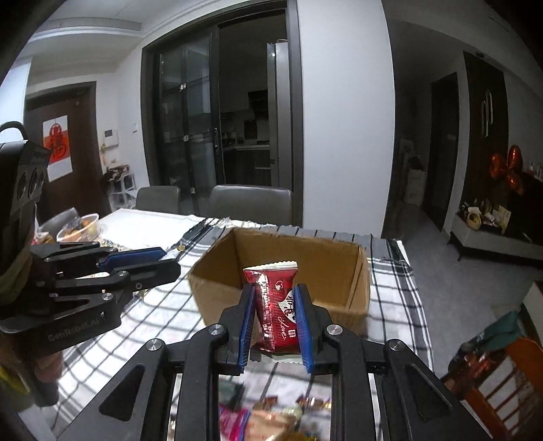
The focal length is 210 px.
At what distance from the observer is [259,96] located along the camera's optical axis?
307.4cm

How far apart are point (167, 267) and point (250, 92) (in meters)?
3.867

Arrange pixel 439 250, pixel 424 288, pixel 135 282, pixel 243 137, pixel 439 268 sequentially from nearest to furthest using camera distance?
pixel 135 282
pixel 424 288
pixel 439 268
pixel 439 250
pixel 243 137

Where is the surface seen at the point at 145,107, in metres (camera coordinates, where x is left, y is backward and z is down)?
(1.264, -1.474, -1.230)

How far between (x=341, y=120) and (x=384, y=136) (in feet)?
0.950

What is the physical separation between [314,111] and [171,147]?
4.521 ft

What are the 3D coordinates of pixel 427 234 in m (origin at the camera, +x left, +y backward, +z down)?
(-1.866, -2.059, 0.006)

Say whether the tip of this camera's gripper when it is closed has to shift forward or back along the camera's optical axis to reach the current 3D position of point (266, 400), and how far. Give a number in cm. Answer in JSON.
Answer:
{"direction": "forward", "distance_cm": 9.2}

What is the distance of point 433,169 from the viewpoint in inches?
92.37

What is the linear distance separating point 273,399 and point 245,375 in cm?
6.4

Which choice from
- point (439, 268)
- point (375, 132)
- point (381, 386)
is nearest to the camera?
point (381, 386)

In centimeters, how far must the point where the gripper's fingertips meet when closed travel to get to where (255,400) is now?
23.0

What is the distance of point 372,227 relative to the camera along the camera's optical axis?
1.384 meters

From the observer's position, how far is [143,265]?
121mm

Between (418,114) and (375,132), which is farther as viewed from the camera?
(418,114)

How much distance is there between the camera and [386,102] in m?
0.968

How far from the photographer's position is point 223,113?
11.195 ft

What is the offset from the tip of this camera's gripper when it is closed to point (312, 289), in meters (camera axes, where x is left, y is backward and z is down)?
(-0.071, -0.254, 0.069)

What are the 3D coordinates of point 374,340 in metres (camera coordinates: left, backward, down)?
(-0.177, -0.308, 0.190)

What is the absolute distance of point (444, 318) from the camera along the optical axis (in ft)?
3.367

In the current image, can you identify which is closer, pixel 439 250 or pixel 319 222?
pixel 319 222

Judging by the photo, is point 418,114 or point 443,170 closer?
point 443,170

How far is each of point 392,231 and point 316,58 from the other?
5.150 feet

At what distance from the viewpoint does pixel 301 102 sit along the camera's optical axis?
1145 millimetres

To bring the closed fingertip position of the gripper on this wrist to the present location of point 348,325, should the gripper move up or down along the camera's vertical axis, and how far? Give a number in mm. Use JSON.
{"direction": "down", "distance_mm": 65}

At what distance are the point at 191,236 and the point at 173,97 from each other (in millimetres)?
1624

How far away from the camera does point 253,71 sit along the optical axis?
282.2cm
